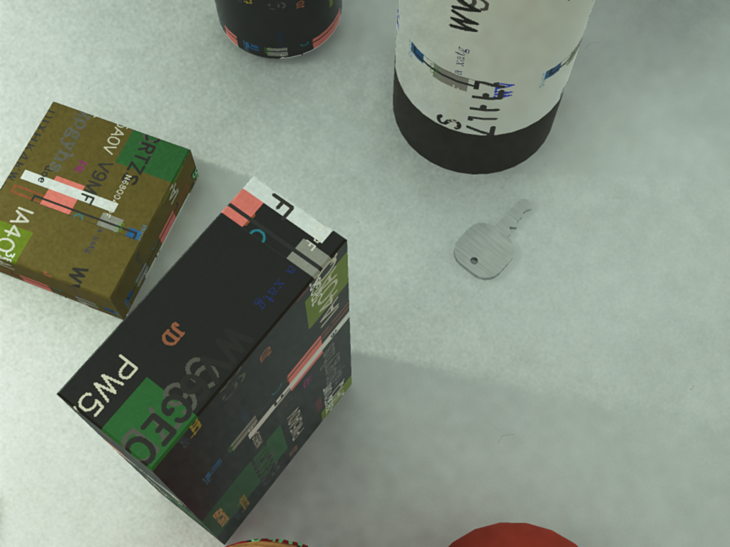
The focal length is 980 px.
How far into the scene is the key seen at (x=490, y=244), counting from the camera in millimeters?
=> 496 millimetres, roughly.
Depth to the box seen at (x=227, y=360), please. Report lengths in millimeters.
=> 301 millimetres, roughly.
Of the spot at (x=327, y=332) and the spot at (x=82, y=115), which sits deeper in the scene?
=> The more distant is the spot at (x=82, y=115).
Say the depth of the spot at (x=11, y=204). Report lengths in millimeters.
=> Estimated at 475 millimetres.
